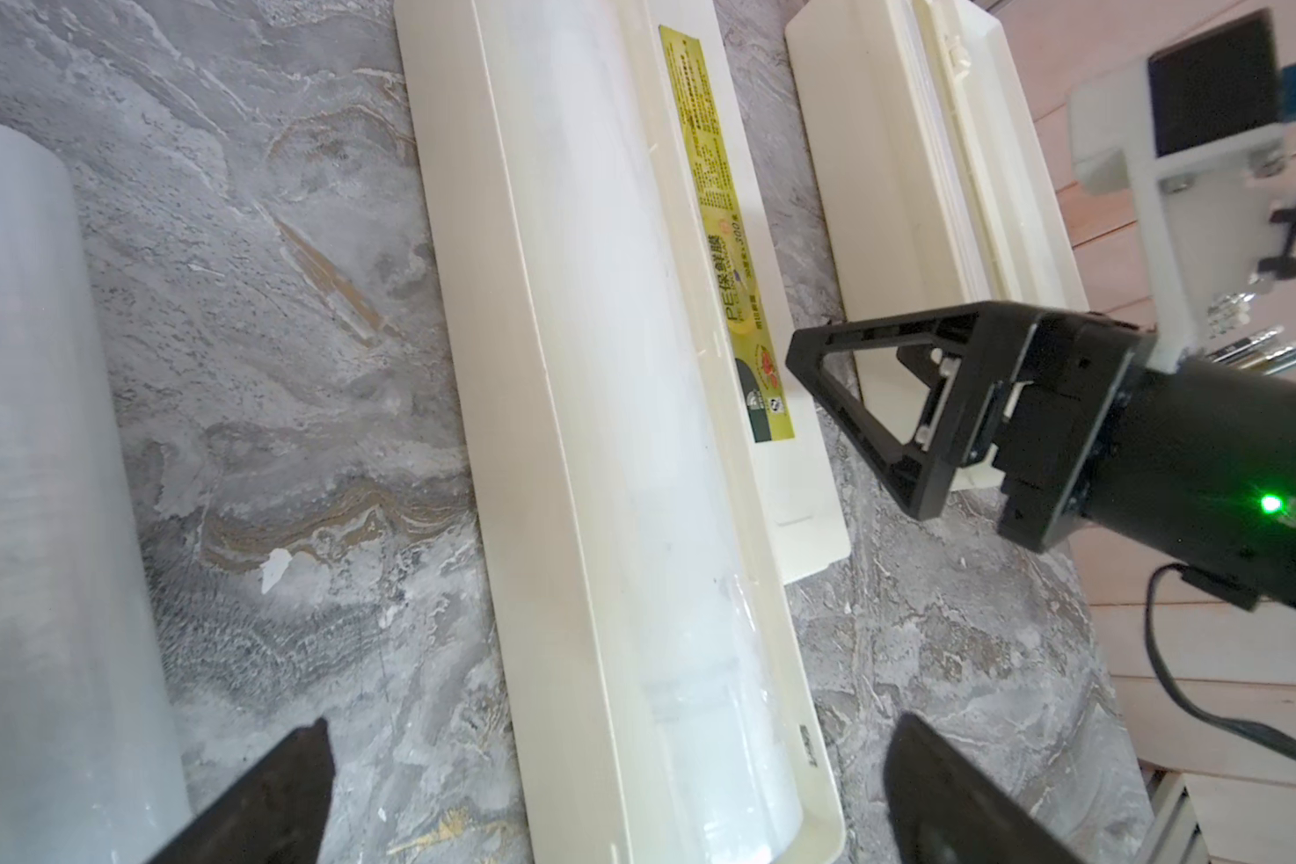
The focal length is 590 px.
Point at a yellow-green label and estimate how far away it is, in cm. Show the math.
Location: (700, 124)
Edges: (680, 32), (774, 438)
Apparent size = √((774 − 680)² + (438 − 32)²) = 417 px
Real size ≈ 19.8 cm
Distance = focal length × real size / apparent size = 590 × 19.8 / 417 = 28.0 cm
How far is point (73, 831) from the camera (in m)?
0.12
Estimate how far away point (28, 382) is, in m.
0.13
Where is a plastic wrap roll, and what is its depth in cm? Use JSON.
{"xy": [717, 816], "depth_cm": 16.8}
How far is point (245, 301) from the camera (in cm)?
19.5
